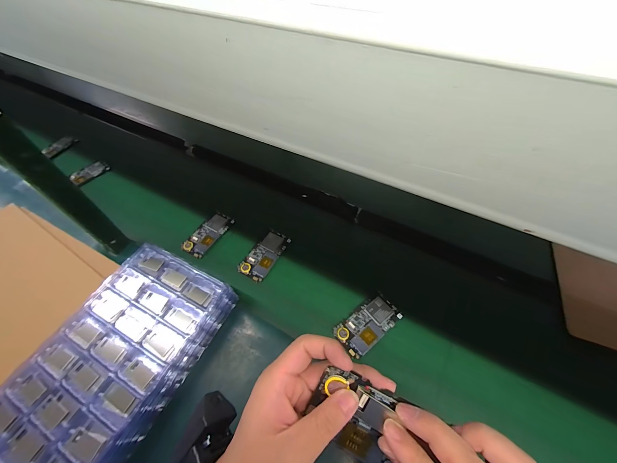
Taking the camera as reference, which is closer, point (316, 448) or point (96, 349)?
point (316, 448)

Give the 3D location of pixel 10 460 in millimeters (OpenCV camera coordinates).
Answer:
(-392, 301, 343)

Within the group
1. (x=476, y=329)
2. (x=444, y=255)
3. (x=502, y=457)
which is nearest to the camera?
(x=502, y=457)

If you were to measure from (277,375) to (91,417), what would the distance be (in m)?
0.352

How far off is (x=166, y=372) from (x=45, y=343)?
210 mm

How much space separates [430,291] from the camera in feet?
1.980

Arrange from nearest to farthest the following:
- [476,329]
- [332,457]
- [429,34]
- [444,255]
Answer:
[332,457] < [476,329] < [444,255] < [429,34]

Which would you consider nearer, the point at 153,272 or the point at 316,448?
the point at 316,448

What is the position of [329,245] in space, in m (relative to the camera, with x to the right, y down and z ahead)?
(0.058, 0.040, 0.715)

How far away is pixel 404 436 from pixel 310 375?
0.081 metres

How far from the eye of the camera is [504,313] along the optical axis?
0.510 meters

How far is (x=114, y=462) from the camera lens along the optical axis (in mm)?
355

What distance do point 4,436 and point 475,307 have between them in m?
0.791

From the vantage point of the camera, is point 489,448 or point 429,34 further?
point 429,34

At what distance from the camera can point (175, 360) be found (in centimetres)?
39.7

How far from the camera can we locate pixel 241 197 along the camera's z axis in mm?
828

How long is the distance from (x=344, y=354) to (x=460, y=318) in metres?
0.462

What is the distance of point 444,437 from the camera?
0.179 metres

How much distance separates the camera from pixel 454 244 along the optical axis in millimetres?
592

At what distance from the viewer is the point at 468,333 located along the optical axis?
0.535 m

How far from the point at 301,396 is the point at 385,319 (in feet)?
1.002

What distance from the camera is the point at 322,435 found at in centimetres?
18.8

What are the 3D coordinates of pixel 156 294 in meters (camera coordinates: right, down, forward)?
(-0.266, 0.111, 0.457)
